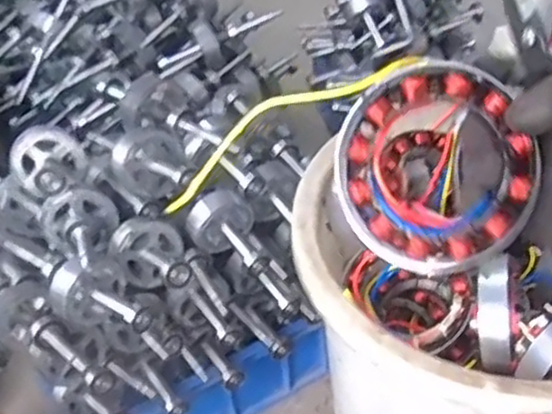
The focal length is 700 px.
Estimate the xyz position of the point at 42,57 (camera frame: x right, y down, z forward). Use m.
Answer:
(-0.366, -0.235, 1.228)

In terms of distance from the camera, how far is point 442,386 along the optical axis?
510mm

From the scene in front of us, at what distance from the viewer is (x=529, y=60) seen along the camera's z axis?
0.418 m

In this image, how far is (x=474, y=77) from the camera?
0.398 m

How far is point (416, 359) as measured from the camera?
1.708 ft

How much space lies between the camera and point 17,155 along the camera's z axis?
85.3cm

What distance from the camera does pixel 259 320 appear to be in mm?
974

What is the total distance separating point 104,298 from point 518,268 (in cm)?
42.2

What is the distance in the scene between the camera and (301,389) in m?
1.062

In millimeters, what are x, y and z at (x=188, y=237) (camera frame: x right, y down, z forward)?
(-98, 37, 840)

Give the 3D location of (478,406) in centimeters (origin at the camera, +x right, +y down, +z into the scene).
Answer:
(15.1, 14.8, 49.7)

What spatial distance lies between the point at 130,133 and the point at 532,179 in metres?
0.553

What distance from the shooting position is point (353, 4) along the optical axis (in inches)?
51.70

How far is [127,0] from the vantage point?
43.72 inches
